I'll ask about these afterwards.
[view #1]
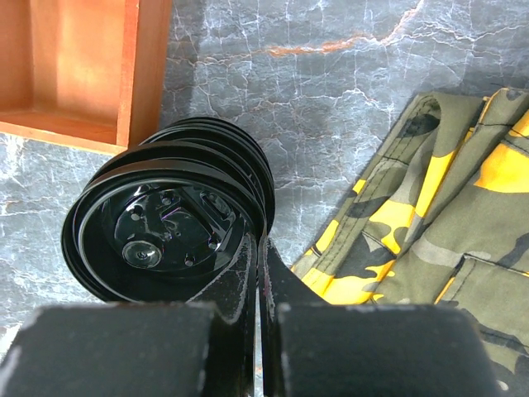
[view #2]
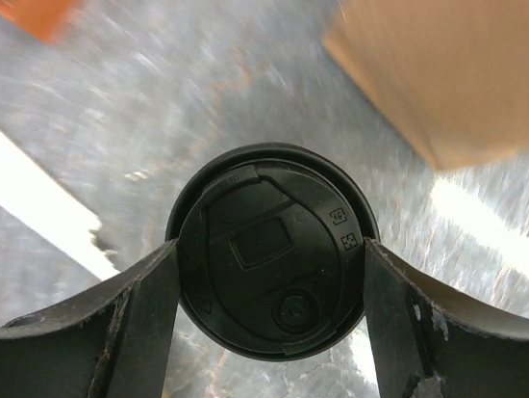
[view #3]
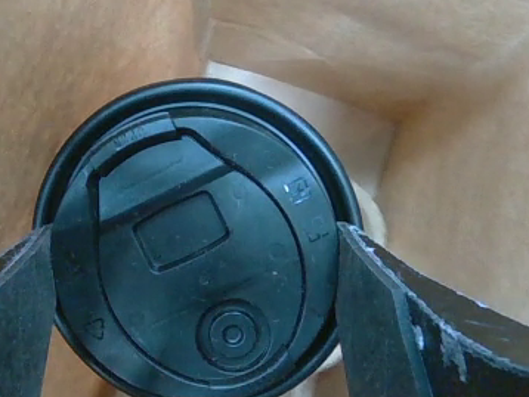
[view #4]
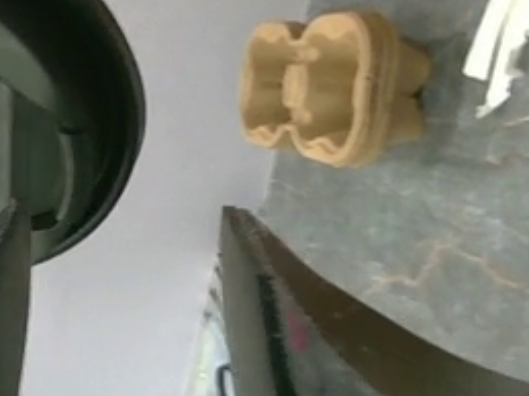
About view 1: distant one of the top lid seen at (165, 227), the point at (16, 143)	the point at (16, 143)
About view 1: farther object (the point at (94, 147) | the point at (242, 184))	the point at (94, 147)
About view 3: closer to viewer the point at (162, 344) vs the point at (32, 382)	the point at (32, 382)
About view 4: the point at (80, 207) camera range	6.6in
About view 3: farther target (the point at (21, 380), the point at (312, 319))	the point at (312, 319)
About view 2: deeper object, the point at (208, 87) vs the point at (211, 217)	the point at (208, 87)
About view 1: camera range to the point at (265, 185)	7.1in
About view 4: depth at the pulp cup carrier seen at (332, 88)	23.9in
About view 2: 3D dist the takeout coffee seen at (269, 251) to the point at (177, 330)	7.2in
